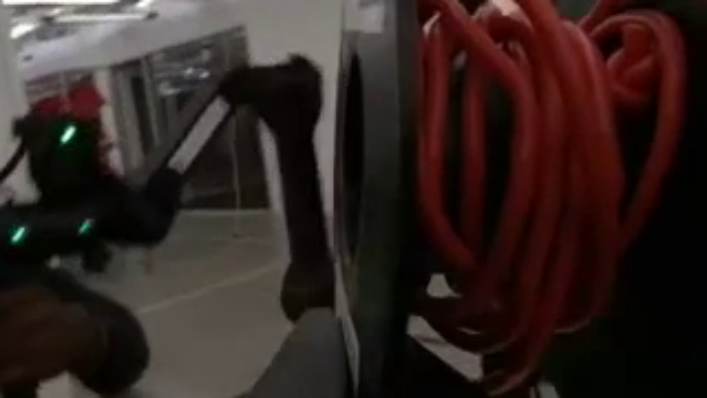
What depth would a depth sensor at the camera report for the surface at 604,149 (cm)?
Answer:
10 cm
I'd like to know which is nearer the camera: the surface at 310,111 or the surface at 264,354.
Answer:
The surface at 310,111
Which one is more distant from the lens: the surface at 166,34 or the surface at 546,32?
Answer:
The surface at 166,34
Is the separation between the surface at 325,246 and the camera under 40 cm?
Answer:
No
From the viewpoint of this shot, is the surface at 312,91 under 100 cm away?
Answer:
Yes
